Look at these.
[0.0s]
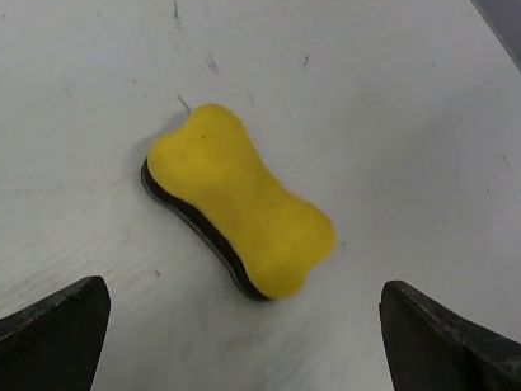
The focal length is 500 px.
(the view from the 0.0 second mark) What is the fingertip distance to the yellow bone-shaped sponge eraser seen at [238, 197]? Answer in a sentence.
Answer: The gap between the jaw tips and the yellow bone-shaped sponge eraser seen at [238, 197] is about 0.040 m.
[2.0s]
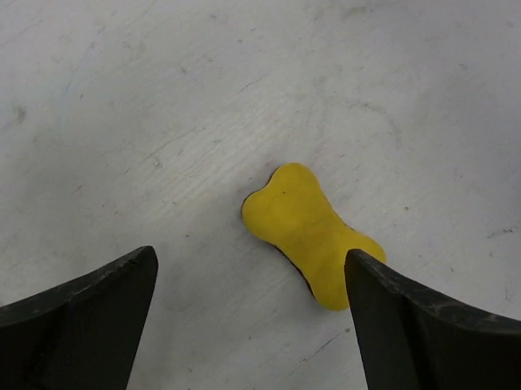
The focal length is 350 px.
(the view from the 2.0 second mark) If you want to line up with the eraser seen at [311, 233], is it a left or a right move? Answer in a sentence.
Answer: The lateral correction needed for the eraser seen at [311, 233] is to the right.
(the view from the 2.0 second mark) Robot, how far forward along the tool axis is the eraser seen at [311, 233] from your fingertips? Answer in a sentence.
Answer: Looking down the gripper's axis, the fingertips are behind the eraser seen at [311, 233] by 0.016 m.
